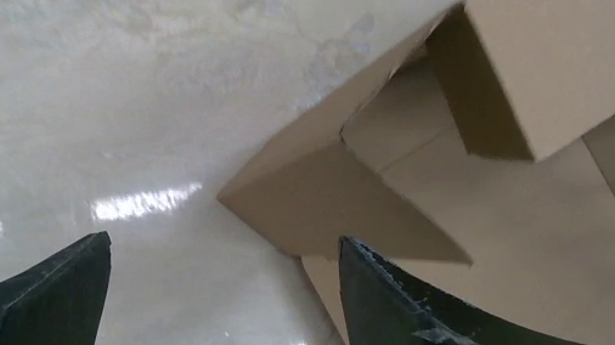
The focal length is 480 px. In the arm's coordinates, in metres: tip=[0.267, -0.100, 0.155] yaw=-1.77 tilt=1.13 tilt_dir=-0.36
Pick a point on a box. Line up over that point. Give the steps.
Box: pixel (477, 222)
Where the gripper would land: (153, 267)
Offset right in the image ≈ 0.249 m
Offset up in the image ≈ 0.039 m
Image right, in the arm's axes = (cos(yaw), sin(yaw)) = (cos(-1.77), sin(-1.77)) = (-0.198, -0.980)
Image up, in the arm's axes = (-sin(yaw), cos(yaw)) = (0.980, -0.198)
Move = offset right * image right + offset up * image up = 0.249 * (-0.198, -0.980) + 0.039 * (0.980, -0.198) = (-0.011, -0.252) m
Goal = tip + move = (0.267, -0.100) + (-0.011, -0.252) = (0.256, -0.352) m
Distance to move = sqrt((-0.011)^2 + (-0.252)^2) = 0.252 m
Lined up to begin with (within 0.02 m)? 0.252 >= 0.02, so no
